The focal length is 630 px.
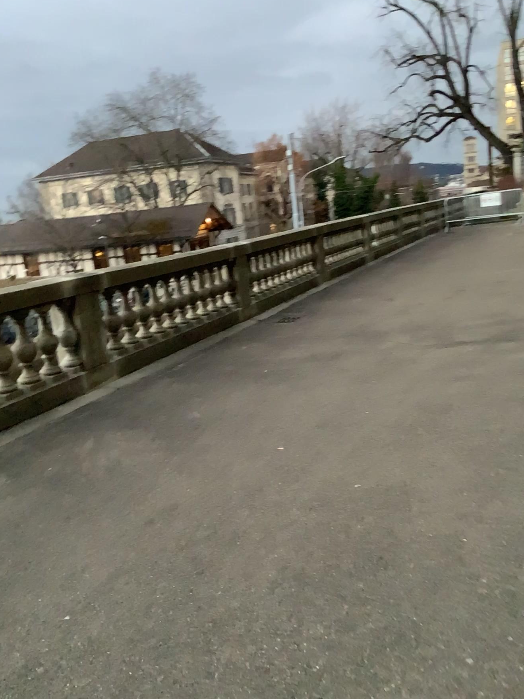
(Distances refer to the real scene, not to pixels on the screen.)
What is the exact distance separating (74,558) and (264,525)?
87 centimetres

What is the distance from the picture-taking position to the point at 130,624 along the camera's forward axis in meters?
2.37

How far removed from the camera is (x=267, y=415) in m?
4.55

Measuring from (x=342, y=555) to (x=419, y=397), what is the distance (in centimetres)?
210

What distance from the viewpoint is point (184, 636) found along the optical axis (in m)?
2.26

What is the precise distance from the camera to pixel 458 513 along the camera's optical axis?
2817 mm

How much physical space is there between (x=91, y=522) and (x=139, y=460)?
2.71 feet

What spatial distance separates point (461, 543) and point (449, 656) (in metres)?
0.66

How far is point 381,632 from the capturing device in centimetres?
214

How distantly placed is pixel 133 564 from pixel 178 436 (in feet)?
5.39

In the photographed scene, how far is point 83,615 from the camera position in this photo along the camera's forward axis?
246 centimetres

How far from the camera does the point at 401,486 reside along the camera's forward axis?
3138 millimetres

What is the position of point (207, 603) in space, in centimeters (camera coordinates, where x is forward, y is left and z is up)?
(243, 20, -97)

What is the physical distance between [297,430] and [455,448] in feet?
3.46

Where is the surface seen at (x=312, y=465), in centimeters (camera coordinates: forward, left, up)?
(354, -28, -65)

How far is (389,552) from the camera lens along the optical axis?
102 inches

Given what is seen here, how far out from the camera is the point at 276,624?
226 cm

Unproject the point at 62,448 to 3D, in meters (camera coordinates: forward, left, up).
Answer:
(4.52, 1.42, -0.70)
